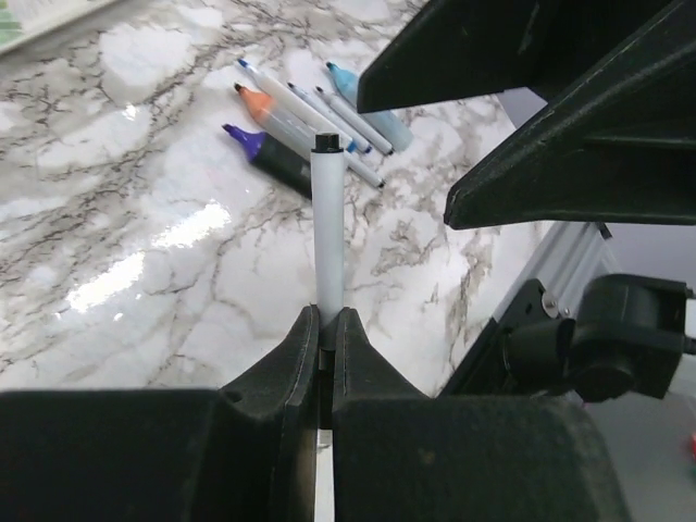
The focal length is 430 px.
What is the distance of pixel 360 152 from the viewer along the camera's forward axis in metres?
0.37

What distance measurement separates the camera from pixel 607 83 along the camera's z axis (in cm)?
9.2

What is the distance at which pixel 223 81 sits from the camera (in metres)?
0.31

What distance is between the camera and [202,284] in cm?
26.6

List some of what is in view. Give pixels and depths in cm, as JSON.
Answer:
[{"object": "white pen", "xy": [327, 228], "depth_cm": 12.9}]

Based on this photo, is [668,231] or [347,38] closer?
[347,38]

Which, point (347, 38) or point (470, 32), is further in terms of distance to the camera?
point (347, 38)

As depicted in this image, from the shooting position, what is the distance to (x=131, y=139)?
0.26 meters

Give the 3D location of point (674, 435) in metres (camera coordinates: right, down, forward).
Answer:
(0.439, 0.229, 0.571)

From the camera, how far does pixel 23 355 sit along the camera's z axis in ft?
0.68

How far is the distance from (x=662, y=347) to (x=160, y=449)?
0.34m

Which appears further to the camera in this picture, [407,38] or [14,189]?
[14,189]

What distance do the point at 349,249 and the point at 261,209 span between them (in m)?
0.08

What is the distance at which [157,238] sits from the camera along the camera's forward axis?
0.844 feet

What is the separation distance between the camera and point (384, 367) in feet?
0.31

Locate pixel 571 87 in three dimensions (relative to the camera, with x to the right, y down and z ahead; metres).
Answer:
(0.051, -0.041, 0.097)

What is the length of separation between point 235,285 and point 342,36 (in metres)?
0.27

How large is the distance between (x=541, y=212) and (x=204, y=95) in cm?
26.5
